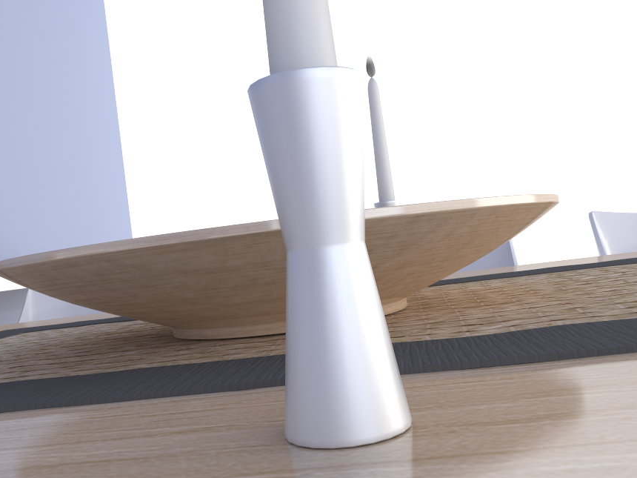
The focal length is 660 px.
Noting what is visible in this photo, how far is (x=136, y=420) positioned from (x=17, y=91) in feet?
8.24

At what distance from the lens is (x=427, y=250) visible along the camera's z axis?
1.44 feet

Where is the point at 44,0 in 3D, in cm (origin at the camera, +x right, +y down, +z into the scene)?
(-115, -100, 276)

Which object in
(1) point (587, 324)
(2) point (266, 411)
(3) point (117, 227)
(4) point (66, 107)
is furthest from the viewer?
(3) point (117, 227)

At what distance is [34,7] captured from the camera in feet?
8.77

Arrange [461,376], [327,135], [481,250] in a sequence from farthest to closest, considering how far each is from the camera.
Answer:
[481,250] → [461,376] → [327,135]

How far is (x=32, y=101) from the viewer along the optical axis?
2566 millimetres

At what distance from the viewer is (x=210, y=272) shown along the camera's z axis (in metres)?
0.41

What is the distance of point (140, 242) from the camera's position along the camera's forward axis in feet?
1.25

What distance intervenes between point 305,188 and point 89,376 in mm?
257

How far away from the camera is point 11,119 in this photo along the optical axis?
2.41 m

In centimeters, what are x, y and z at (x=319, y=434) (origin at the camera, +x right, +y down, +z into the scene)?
(0, 6, 21)

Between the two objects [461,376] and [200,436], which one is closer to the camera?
[200,436]

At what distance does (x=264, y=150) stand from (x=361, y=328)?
0.07 metres

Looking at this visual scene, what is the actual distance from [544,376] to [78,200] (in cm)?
280

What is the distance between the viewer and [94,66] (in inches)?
124

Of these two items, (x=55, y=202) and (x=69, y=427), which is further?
(x=55, y=202)

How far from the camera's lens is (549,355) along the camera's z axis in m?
0.30

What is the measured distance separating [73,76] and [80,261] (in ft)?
9.17

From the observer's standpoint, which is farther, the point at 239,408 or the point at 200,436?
the point at 239,408

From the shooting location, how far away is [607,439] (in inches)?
7.4

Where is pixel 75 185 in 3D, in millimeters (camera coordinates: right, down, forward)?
(-1047, -229, 2817)

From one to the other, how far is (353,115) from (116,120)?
10.9 feet
